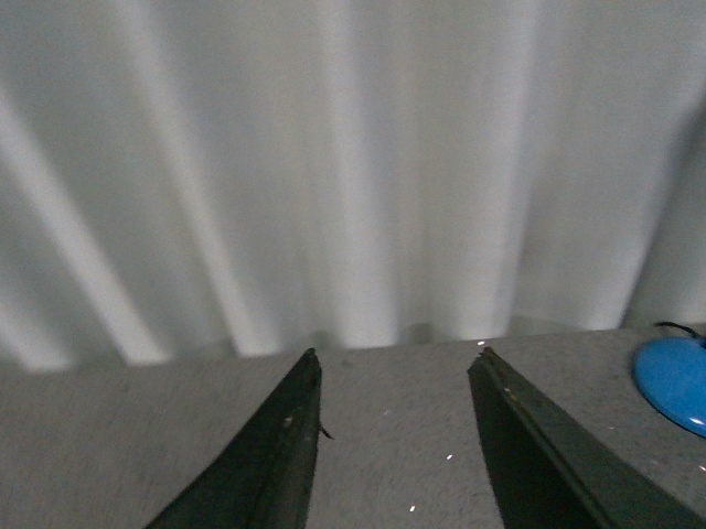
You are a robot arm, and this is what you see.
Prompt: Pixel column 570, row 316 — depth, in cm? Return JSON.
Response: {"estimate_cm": 56.8}

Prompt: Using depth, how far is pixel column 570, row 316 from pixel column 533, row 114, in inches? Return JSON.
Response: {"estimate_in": 11.5}

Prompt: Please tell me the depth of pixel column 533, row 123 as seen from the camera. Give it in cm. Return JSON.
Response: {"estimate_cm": 39.9}

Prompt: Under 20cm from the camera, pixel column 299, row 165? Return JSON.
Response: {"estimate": false}

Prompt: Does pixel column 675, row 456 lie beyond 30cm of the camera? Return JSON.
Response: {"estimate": true}

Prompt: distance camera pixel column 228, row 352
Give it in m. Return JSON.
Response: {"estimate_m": 0.567}

